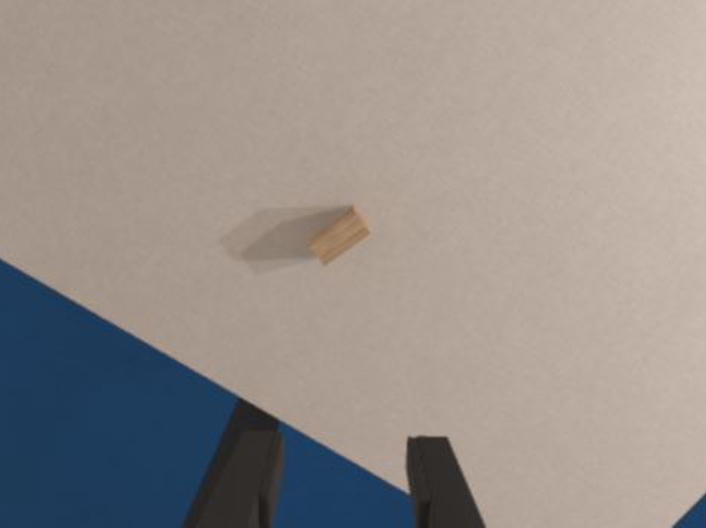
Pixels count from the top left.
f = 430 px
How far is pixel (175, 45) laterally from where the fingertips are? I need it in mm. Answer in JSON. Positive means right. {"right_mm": -159}
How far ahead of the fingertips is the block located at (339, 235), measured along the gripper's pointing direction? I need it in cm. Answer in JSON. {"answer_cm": 28.6}
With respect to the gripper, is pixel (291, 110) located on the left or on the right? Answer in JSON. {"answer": "left"}
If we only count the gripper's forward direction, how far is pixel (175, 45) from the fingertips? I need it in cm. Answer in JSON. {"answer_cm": 32.4}
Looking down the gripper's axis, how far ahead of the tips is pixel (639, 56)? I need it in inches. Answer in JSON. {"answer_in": 12.8}
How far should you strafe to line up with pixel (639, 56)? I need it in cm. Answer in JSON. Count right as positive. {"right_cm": 25.8}
